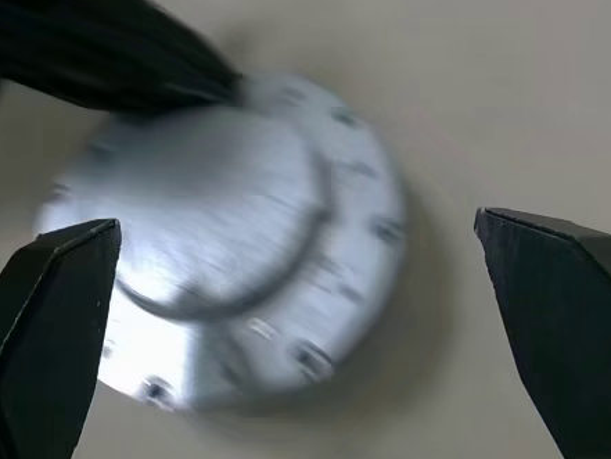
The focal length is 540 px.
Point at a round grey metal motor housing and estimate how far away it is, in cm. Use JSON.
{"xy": [259, 208], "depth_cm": 14.0}
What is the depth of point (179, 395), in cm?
12.9
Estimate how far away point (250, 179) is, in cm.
14.4
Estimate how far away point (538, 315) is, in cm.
8.1
